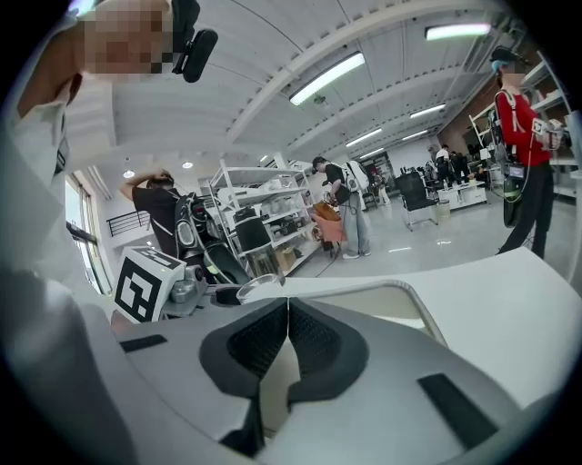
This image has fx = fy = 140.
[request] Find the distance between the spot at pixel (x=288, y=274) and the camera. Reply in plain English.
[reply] Relative to the camera, the spot at pixel (x=288, y=274) sits at a depth of 230 cm.
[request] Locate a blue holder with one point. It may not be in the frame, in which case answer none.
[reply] none
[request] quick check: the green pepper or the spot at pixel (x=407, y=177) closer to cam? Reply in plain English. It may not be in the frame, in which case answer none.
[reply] none
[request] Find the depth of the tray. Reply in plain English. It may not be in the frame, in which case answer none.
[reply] The estimated depth of the tray from the camera is 21 cm.
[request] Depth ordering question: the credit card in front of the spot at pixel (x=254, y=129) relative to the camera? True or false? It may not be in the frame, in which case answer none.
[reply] none
